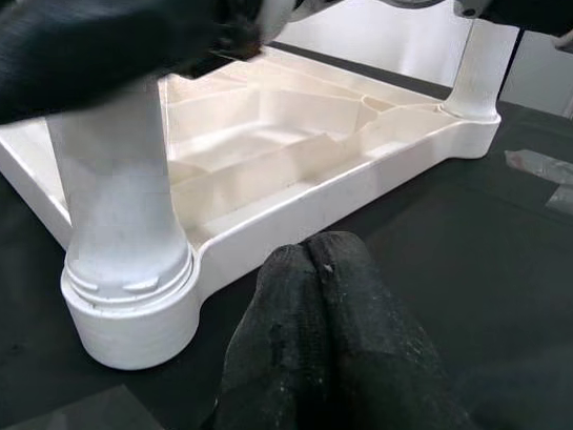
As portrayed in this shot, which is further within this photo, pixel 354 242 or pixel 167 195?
pixel 167 195

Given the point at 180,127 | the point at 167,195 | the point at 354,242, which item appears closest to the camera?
the point at 354,242

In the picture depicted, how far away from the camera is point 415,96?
30.2cm

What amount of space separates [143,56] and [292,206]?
4.12 inches

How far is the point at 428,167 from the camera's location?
0.886 ft

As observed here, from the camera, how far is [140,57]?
0.072m

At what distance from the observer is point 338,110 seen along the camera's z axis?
279 mm

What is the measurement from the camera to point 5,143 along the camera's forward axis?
19.9 centimetres

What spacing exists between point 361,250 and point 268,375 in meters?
0.032

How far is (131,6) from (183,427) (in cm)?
9.0

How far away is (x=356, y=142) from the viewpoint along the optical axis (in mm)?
261

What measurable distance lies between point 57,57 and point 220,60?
0.280ft

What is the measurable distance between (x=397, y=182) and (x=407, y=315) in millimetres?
184

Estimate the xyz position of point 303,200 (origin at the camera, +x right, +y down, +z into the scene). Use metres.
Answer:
(0.007, -0.006, 0.174)

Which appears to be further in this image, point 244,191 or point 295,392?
point 244,191

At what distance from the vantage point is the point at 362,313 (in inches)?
2.56

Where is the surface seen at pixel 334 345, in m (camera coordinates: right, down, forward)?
(0.007, 0.019, 0.063)

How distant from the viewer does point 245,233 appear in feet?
0.509

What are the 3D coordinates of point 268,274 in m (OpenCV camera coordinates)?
(-0.003, 0.011, 0.080)

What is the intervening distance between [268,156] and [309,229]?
0.141ft

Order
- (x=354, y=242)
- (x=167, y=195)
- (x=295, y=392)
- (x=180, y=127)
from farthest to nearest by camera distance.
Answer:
(x=180, y=127), (x=167, y=195), (x=354, y=242), (x=295, y=392)

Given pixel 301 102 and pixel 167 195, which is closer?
pixel 167 195

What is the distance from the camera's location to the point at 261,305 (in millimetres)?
71
